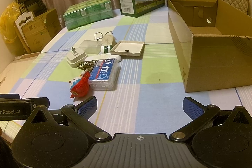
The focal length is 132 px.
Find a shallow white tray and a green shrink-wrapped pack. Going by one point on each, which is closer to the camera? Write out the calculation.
Shallow white tray: at (129, 48), depth ≈ 40.2 cm
Green shrink-wrapped pack: at (87, 14), depth ≈ 61.4 cm
Compare the depths: 40.2 < 61.4
Closer: shallow white tray
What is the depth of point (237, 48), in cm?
18.0
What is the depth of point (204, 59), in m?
0.202
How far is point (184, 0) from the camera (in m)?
0.430
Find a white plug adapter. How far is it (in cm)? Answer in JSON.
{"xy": [76, 59], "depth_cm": 36.8}
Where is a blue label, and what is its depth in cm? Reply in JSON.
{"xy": [104, 74], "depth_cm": 28.7}
